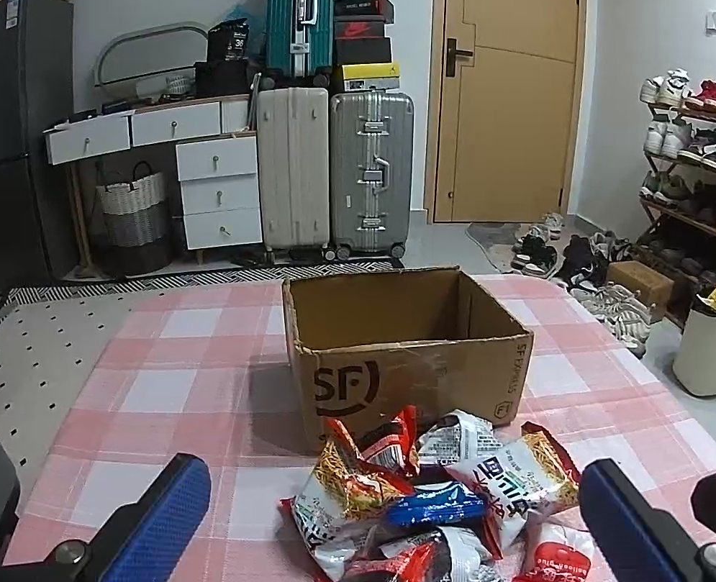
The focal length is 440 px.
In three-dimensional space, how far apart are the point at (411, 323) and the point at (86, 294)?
2.36 m

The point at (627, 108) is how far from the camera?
2.65 m

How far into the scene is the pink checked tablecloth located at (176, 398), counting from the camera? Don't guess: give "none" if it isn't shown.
0.56 m

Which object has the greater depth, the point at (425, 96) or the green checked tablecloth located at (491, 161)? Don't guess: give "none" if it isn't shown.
none

